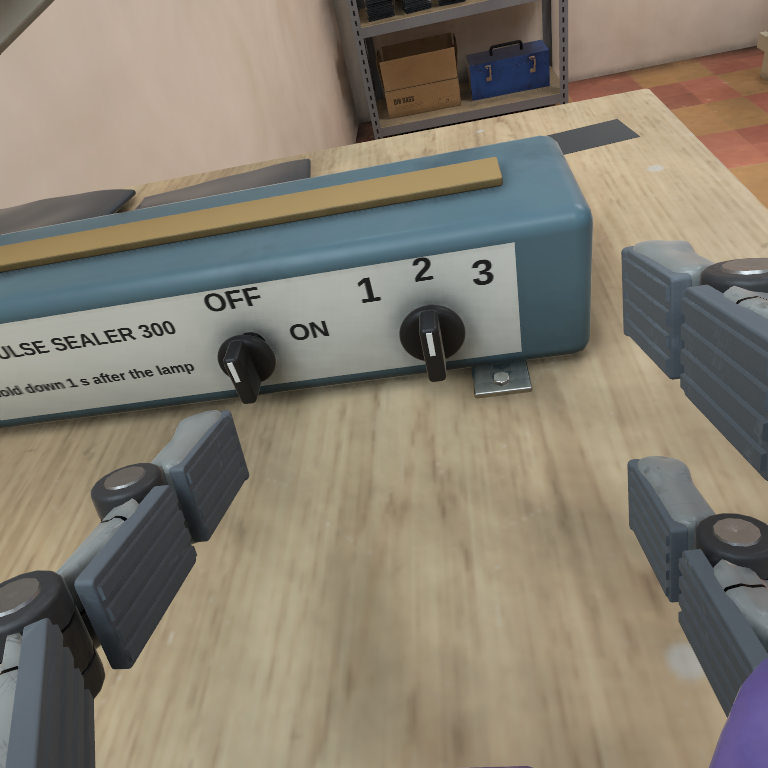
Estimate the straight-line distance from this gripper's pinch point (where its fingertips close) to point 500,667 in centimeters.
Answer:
7.6

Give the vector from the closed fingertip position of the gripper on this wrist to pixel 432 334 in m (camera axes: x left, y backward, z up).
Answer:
(-0.009, -0.078, 0.032)

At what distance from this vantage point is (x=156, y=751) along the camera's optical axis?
6.93 inches

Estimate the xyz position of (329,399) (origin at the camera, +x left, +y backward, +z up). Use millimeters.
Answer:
(25, -278, -7)

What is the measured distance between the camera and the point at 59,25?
77.4cm

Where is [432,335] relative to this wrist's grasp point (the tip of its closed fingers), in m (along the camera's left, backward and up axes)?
(-0.009, -0.078, 0.032)

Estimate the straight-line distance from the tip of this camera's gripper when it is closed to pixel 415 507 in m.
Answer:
0.08

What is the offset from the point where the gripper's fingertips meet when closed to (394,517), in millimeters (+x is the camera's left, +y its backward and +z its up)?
(5, -75, -34)

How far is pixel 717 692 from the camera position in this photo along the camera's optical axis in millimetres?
111

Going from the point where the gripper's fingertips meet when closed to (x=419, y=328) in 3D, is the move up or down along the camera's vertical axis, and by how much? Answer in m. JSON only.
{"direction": "up", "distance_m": 0.035}

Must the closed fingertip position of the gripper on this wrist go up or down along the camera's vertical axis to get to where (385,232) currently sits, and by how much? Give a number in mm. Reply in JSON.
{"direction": "up", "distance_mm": 73}

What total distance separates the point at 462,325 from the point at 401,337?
24 mm

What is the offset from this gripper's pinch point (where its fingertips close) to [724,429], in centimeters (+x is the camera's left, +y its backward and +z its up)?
(-4.2, 5.3, 0.8)

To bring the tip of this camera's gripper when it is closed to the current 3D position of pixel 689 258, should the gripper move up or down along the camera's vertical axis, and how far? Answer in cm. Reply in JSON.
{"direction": "up", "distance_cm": 3.8}

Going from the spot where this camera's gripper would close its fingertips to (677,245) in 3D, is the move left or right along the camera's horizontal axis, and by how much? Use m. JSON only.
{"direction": "right", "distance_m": 0.051}

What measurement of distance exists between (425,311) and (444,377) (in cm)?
2.7

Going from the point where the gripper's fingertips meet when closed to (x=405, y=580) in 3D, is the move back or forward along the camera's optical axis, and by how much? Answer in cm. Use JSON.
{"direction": "forward", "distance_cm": 5.5}

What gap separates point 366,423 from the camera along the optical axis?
0.856ft

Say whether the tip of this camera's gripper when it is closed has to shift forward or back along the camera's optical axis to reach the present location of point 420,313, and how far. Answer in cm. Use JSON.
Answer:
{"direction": "forward", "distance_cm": 8.6}

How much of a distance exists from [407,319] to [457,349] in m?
0.02
